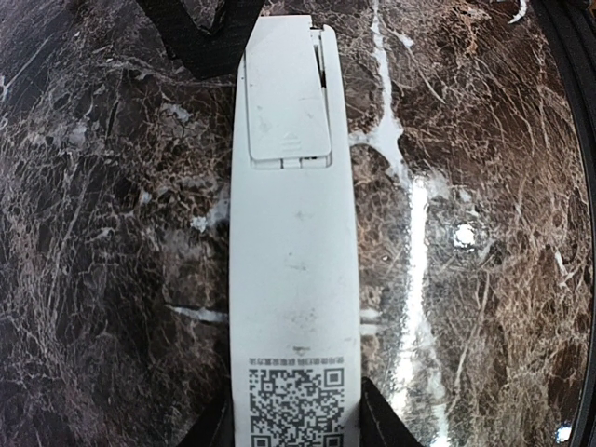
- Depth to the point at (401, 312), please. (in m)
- 0.101 m.
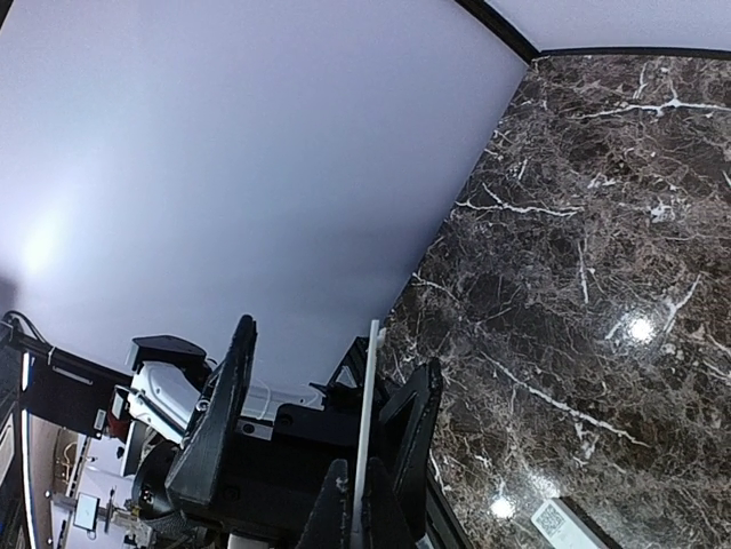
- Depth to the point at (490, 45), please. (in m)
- 0.676 m.
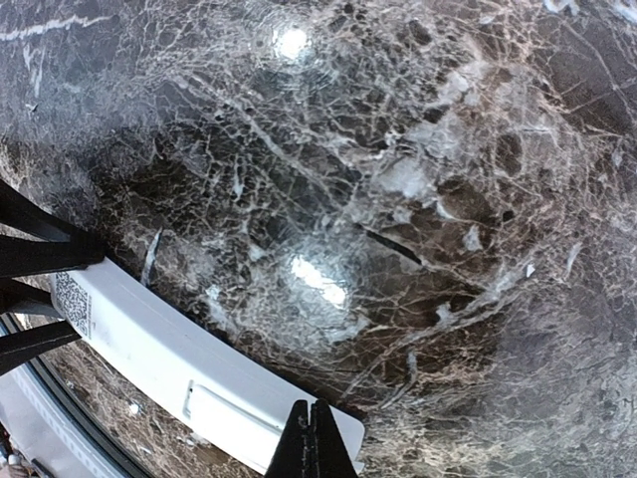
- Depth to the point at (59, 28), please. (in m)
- 0.119 m.
